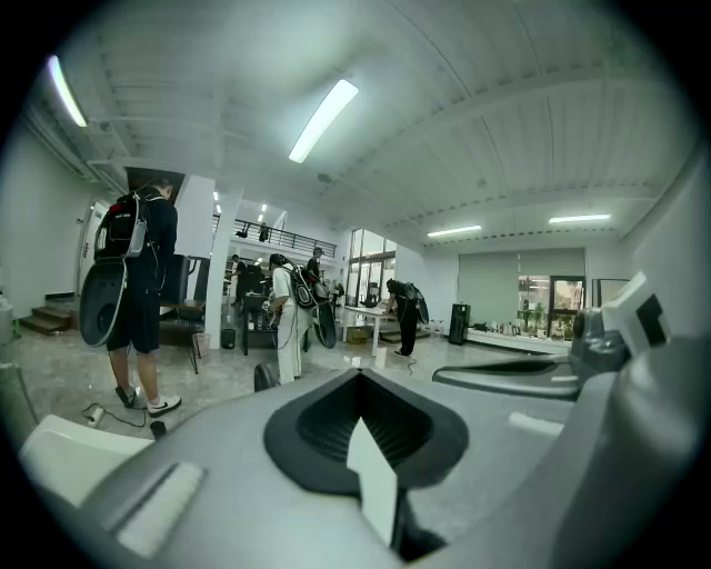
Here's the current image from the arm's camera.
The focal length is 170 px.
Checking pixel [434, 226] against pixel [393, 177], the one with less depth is pixel [393, 177].
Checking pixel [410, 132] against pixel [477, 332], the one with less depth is pixel [410, 132].
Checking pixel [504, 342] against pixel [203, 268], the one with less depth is pixel [203, 268].
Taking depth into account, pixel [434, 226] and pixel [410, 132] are 2.55 metres apart.
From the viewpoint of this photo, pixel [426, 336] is 4.33 metres away.
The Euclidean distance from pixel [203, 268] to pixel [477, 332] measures 6.08 metres.
